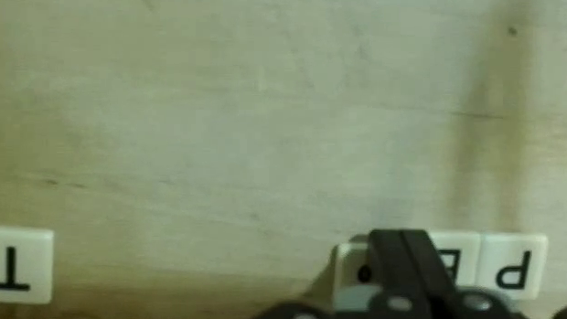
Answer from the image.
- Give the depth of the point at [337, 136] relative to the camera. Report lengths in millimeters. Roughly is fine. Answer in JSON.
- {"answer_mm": 166}
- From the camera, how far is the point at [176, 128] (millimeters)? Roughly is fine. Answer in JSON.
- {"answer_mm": 159}
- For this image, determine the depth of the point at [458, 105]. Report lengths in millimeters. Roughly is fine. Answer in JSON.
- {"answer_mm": 168}
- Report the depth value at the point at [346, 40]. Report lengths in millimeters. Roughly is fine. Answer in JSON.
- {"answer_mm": 160}
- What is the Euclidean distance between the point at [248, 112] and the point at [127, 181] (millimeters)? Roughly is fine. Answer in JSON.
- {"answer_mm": 33}
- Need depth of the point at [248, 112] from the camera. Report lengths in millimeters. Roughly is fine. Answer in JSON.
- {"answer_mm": 161}
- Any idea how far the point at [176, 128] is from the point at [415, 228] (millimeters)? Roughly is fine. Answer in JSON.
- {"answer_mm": 66}
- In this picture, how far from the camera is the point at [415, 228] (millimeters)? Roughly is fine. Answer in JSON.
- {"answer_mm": 174}
